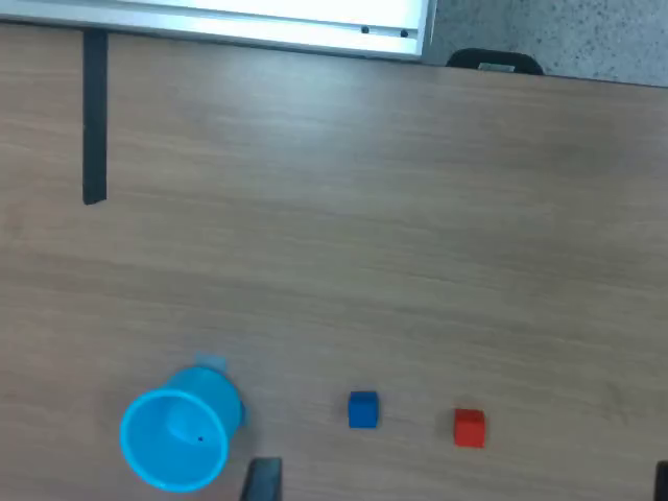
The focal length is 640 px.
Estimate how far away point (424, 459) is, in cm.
61.9
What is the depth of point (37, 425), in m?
0.673
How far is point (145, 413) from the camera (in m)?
0.592
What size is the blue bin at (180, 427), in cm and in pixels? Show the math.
Actual size ≈ 9.4 cm
Edges: (158, 388), (214, 477)
Size in pixels = sqrt((214 - 158)^2 + (477 - 388)^2) = 105 px
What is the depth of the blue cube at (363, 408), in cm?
57.1
